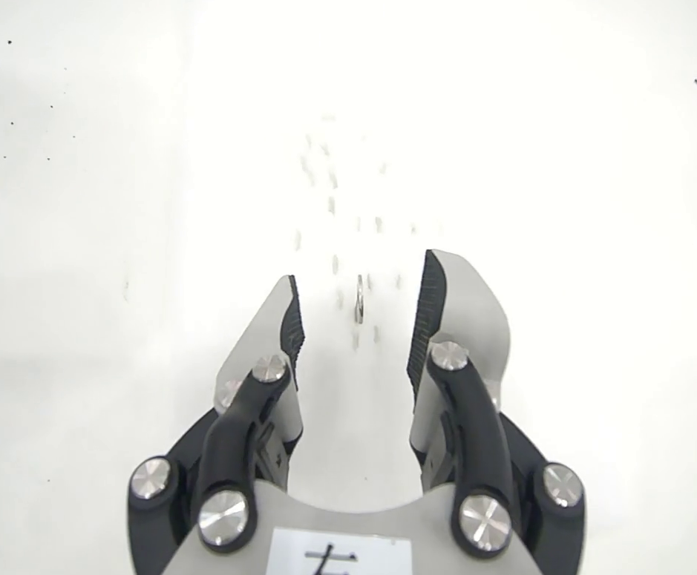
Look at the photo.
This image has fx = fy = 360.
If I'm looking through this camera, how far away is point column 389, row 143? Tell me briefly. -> Looking through the camera, point column 389, row 143 is about 7 inches away.
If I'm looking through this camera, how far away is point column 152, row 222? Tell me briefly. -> Looking through the camera, point column 152, row 222 is about 7 inches away.
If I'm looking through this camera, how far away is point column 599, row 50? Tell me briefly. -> Looking through the camera, point column 599, row 50 is about 8 inches away.
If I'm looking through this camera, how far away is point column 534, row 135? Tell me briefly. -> Looking through the camera, point column 534, row 135 is about 7 inches away.
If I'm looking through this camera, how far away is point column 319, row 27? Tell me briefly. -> Looking through the camera, point column 319, row 27 is about 8 inches away.
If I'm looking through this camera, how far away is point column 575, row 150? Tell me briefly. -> Looking through the camera, point column 575, row 150 is about 7 inches away.
